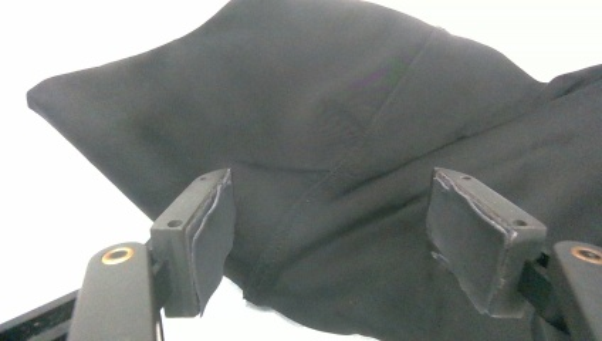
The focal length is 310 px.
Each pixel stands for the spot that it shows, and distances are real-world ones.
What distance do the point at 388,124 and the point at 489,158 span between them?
0.066m

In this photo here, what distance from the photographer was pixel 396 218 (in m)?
0.169

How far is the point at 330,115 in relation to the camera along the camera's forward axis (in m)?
0.178

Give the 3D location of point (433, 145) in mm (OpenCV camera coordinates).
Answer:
(80, -15, 185)

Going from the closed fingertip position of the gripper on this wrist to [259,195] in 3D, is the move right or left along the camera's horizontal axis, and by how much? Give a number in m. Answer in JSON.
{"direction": "left", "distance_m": 0.032}

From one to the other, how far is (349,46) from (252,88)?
7.0 centimetres

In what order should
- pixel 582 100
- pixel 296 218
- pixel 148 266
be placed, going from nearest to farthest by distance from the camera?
pixel 148 266 → pixel 296 218 → pixel 582 100

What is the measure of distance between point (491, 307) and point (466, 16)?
254 millimetres

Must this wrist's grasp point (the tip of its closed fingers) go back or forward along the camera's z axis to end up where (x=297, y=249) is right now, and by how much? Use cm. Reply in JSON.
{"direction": "forward", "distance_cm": 3.7}

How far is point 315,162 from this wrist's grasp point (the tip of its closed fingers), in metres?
0.061

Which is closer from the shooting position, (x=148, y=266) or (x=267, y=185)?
(x=148, y=266)

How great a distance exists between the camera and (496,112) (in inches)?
7.75

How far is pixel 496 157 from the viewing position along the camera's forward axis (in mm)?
187

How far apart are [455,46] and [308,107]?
4.34 inches

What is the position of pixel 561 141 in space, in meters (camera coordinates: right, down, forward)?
(0.166, -0.019, 0.194)

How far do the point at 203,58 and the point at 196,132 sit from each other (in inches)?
1.74

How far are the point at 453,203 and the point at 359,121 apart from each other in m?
0.101

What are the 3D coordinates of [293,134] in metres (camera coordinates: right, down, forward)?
(-0.005, -0.021, 0.175)

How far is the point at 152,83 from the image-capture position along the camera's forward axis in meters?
0.169

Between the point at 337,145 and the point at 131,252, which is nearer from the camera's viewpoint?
the point at 131,252

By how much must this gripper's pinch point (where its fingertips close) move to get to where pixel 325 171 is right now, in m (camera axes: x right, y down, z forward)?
(0.004, -0.007, 0.058)

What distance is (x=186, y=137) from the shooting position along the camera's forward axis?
6.57 inches

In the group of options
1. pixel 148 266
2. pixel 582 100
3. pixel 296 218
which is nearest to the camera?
pixel 148 266

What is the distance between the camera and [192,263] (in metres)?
0.072

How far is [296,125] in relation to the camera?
0.175 metres

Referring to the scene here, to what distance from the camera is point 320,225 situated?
0.517 feet

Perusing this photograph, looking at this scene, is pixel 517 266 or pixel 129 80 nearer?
pixel 517 266
